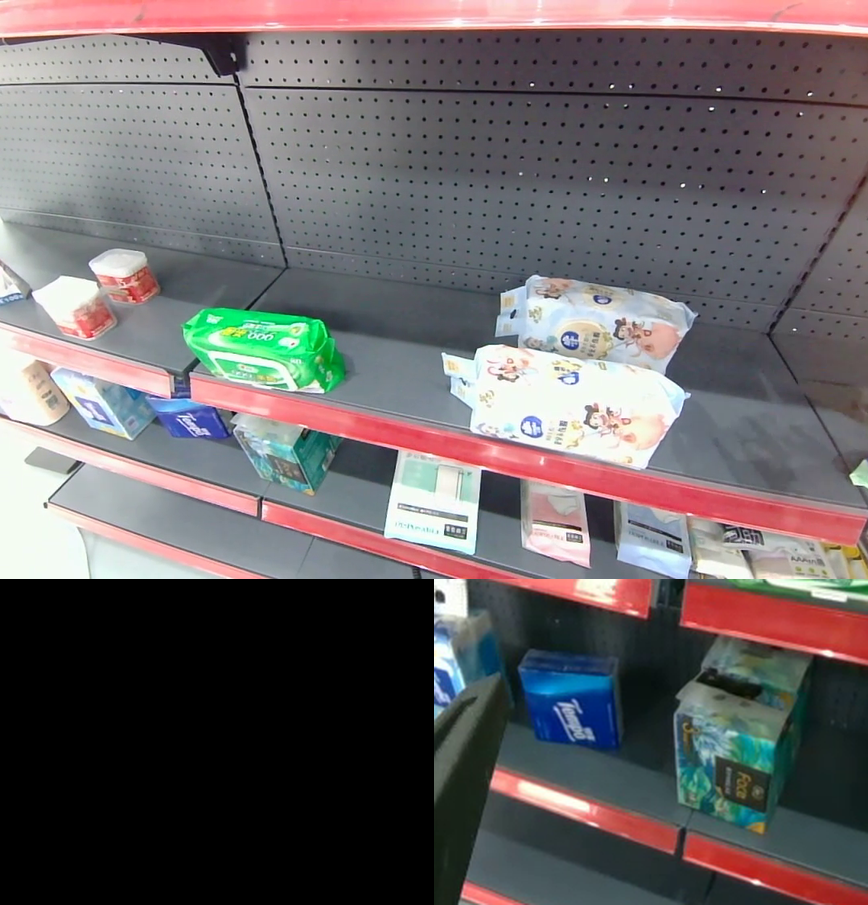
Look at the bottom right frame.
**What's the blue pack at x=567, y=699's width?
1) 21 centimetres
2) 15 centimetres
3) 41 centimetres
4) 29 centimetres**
2) 15 centimetres

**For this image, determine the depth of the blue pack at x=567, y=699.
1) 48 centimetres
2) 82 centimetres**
2) 82 centimetres

